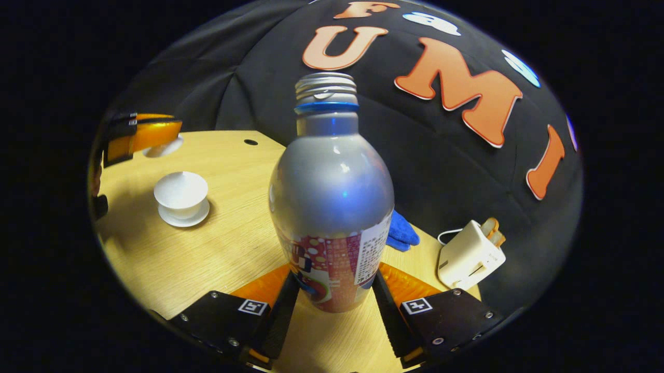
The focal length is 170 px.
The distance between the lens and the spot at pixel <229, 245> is 23.6 centimeters.
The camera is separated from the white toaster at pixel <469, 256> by 27.6 centimeters.
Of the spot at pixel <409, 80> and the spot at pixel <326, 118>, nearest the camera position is the spot at pixel <326, 118>.
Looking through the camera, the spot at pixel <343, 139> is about 6.9 centimeters away.
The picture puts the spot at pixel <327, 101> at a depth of 6.3 centimeters.
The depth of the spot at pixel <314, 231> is 6.3 centimeters.
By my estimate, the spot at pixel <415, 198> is 52.2 centimeters from the camera.
